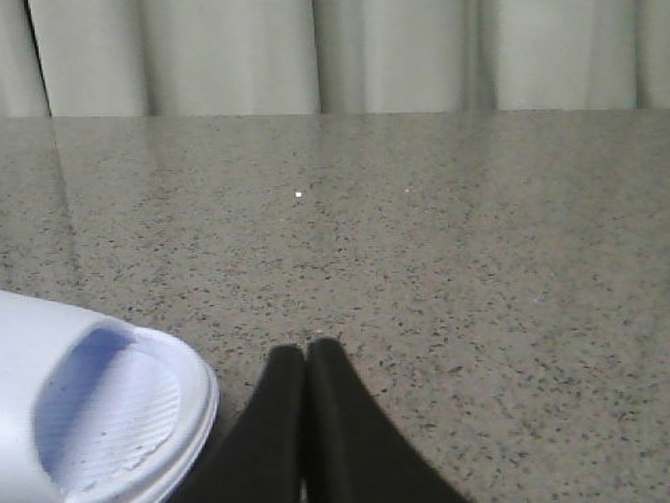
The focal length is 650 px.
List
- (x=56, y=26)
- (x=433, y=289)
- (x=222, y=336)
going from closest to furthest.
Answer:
(x=222, y=336)
(x=433, y=289)
(x=56, y=26)

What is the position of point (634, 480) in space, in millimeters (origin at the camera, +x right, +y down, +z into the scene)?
(95, 72, 218)

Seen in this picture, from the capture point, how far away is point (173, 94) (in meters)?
0.634

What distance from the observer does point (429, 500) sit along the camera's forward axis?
0.070m

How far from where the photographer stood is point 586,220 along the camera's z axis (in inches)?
15.44

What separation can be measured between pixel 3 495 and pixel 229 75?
497 millimetres

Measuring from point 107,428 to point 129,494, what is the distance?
27 millimetres

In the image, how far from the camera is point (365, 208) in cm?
41.4

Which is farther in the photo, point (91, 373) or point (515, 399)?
point (515, 399)

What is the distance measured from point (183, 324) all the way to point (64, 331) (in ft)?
0.267

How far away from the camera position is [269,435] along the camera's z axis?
0.276ft

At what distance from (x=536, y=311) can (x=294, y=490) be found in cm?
25.1

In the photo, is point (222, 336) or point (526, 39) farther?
point (526, 39)

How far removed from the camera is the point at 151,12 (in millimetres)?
603

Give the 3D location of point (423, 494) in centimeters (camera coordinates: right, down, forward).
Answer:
(0.9, 2.6, 7.2)

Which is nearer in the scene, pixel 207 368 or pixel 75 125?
pixel 207 368

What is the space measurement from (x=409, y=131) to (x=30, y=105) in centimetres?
36.9

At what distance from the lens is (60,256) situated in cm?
36.3

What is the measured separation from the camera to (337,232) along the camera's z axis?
38.3cm

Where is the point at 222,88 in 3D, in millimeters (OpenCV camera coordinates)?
(-109, -157, 623)

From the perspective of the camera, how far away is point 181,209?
41.7cm

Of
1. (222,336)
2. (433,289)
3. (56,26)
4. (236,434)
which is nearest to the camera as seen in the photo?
(236,434)

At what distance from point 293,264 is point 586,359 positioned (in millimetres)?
149
